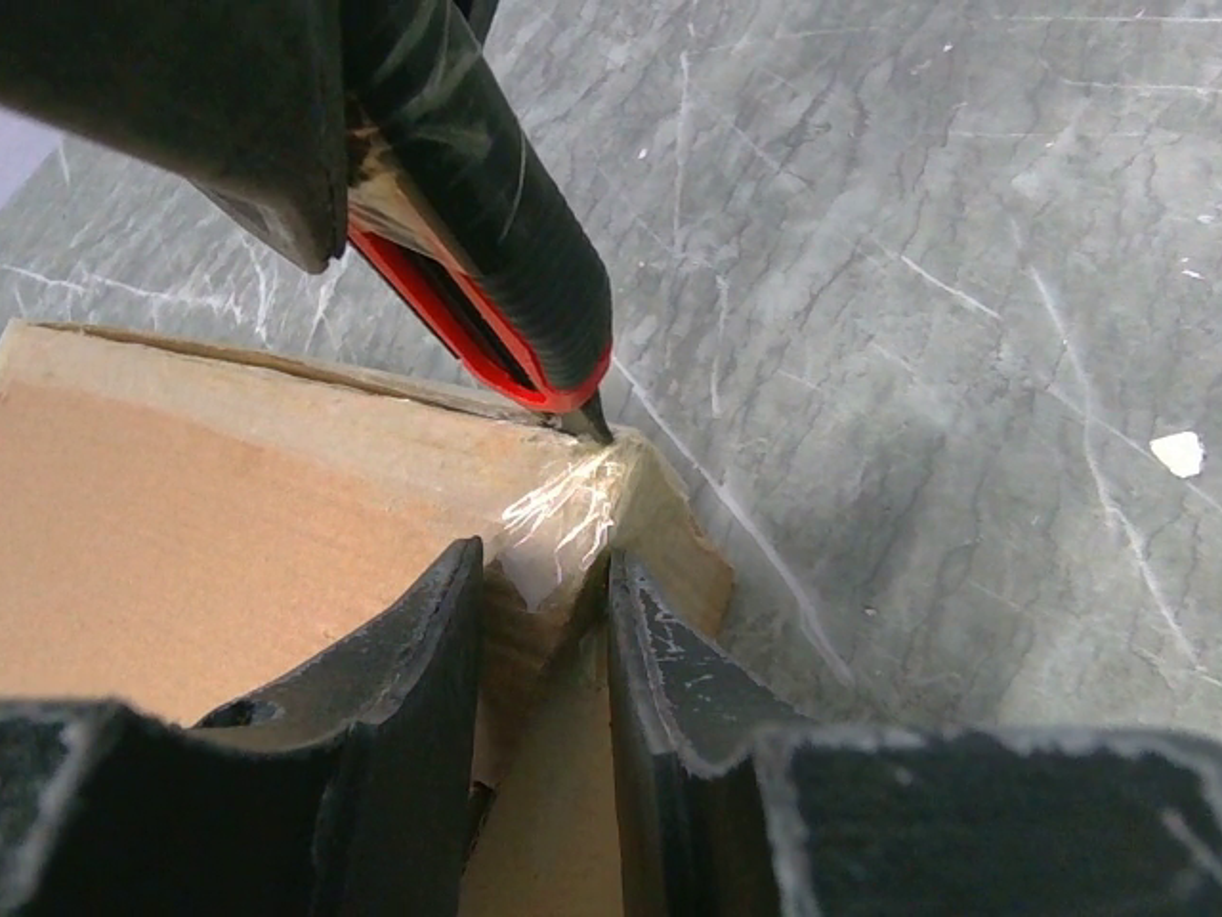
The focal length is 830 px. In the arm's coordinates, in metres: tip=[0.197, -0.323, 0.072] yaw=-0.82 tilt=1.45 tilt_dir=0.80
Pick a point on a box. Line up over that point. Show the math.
Box: at (184, 501)
Going straight down, the gripper lands at: (550, 560)
Gap right in the picture ≈ -0.099 m
Gap up in the picture ≈ 0.032 m
Picture right, in the arm's axes = (cos(yaw), sin(yaw)) = (cos(-0.82), sin(-0.82)) = (0.682, -0.731)
Picture up, in the arm's axes = (-sin(yaw), cos(yaw)) = (0.731, 0.682)
Move = gap right × picture right + gap up × picture up = -0.099 × (0.682, -0.731) + 0.032 × (0.731, 0.682) = (-0.044, 0.094) m
Target = tip + move = (0.197, -0.323) + (-0.044, 0.094) = (0.153, -0.229) m
Distance to move = √((-0.044)² + 0.094²) = 0.104 m
Lined up already (within 0.02 m)? 0.104 ≥ 0.02, so no
